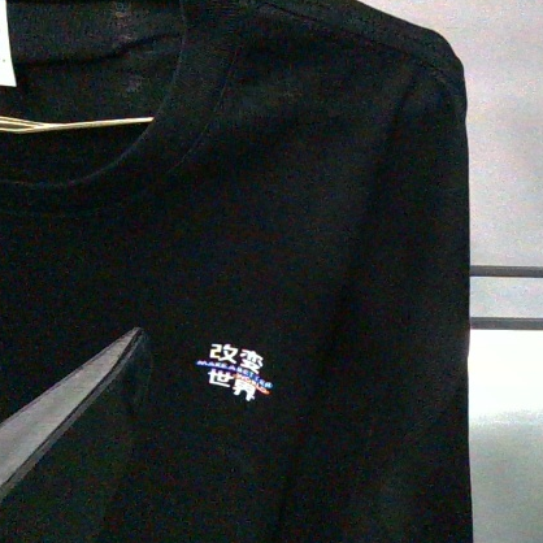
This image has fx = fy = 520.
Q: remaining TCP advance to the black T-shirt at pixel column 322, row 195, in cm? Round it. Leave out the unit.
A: 15
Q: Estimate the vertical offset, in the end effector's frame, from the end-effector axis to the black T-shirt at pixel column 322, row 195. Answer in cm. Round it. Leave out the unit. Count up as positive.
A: -3
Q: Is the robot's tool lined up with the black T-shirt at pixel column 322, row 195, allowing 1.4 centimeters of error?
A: nope
